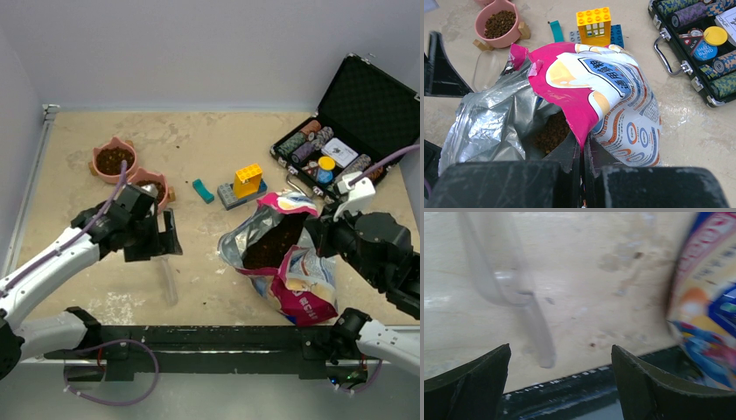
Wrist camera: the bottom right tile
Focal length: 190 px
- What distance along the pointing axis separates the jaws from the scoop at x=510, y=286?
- Roughly 0.087m ahead of the tips.
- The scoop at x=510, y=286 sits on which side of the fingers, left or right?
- The answer is left.
